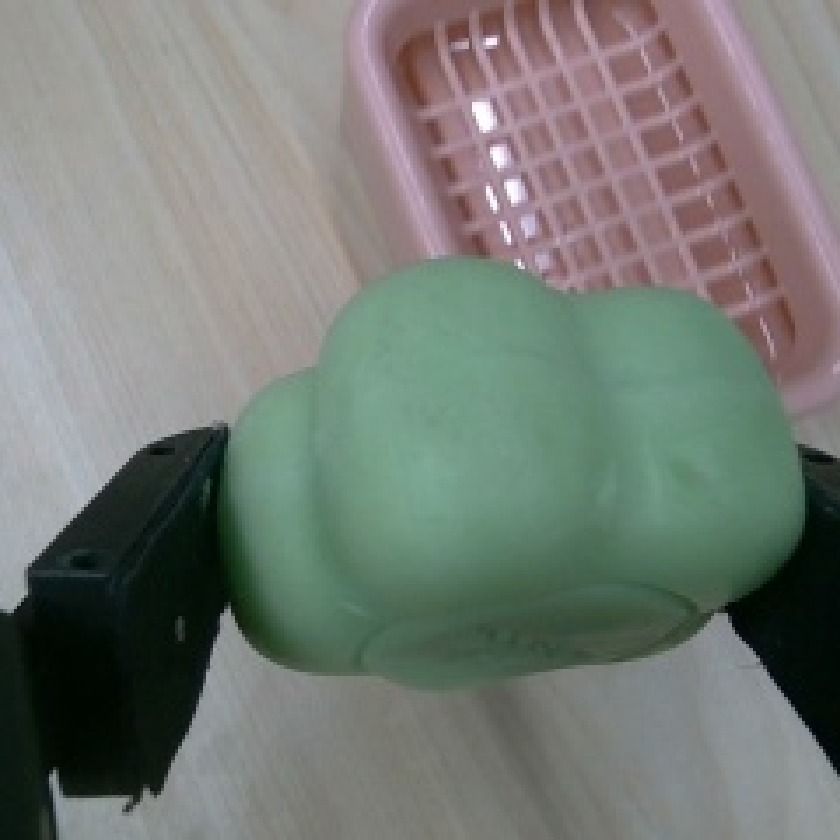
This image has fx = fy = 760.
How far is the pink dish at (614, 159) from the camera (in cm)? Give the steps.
Physical size ≈ 10.0 cm
Opposite edges: (376, 206), (820, 206)
Size in pixels = 820 − 376 = 444 px
Depth = focal length × physical size / size in pixels = 760 × 10.0 / 444 = 17.1 cm
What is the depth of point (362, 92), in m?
0.163
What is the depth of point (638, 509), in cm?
7.1
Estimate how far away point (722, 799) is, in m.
0.179
